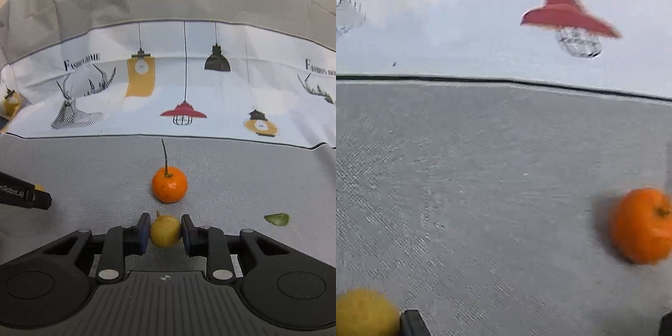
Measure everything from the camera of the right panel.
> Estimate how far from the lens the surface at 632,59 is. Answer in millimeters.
The camera sees the surface at 632,59 at a depth of 337 millimeters.
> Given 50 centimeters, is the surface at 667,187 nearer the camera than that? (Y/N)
Y
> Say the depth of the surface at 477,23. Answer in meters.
The camera sees the surface at 477,23 at a depth of 0.310 meters.
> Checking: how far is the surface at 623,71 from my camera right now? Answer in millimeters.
In camera coordinates, the surface at 623,71 has a depth of 326 millimeters.
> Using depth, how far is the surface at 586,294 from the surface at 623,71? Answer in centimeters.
The straight-line distance between the surface at 586,294 and the surface at 623,71 is 17.0 centimeters.
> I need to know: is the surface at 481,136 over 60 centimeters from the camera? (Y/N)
N
